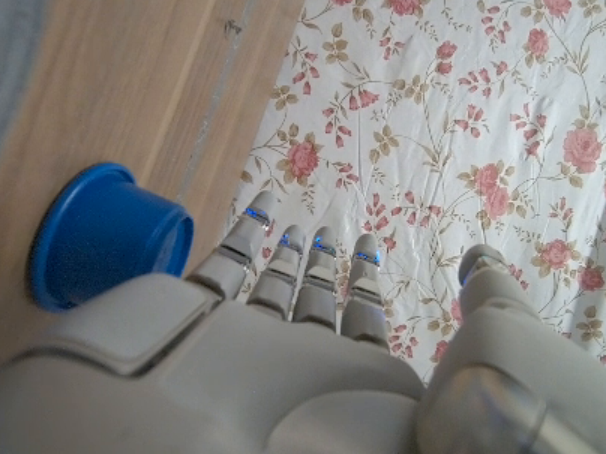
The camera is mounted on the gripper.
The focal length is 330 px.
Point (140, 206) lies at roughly 18 cm from the camera.
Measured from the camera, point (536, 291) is 62 cm away.
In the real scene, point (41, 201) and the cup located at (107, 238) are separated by 3 cm, point to point.
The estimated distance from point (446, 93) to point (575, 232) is 37 cm.
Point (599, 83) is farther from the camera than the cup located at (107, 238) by 46 cm.
